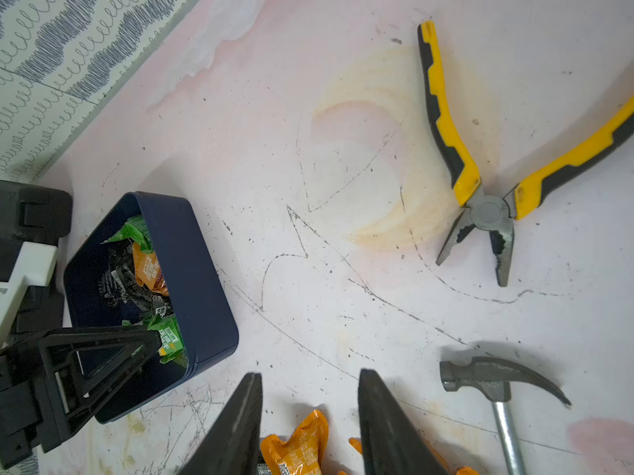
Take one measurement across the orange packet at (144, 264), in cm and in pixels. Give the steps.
Physical span ≈ 5.7 cm
Edges: (137, 242), (154, 292)
Span in pixels = √((154 - 137)² + (292 - 242)²) = 53 px
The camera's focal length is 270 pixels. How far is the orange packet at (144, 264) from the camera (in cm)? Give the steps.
Distance from the camera = focal length · physical span / span in pixels = 270 · 5.7 / 53 = 29.0 cm
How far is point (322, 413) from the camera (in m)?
0.24
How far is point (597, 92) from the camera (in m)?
0.16
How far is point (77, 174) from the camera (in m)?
0.45
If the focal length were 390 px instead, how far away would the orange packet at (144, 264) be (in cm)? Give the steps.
Distance from the camera = focal length · physical span / span in pixels = 390 · 5.7 / 53 = 41.9 cm
